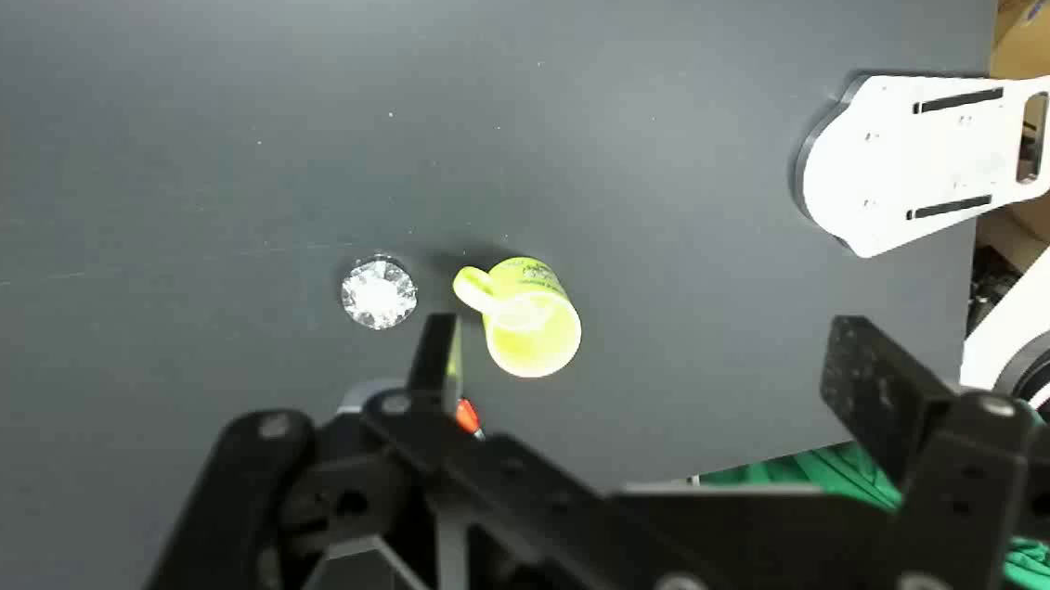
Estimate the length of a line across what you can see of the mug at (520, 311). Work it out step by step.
Real size ≈ 12.1 cm
Edges: (494, 264), (555, 372)
Apparent size = √((555 - 494)² + (372 - 264)²) = 124 px
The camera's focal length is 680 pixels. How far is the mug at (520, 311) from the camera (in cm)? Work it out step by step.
Distance from the camera = focal length × real size / apparent size = 680 × 12.1 / 124 = 66.4 cm
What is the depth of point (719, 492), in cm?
9.8
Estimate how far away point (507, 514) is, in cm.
8.3
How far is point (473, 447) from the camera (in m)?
0.10
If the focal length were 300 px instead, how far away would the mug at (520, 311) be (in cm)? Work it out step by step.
Distance from the camera = focal length × real size / apparent size = 300 × 12.1 / 124 = 29.3 cm
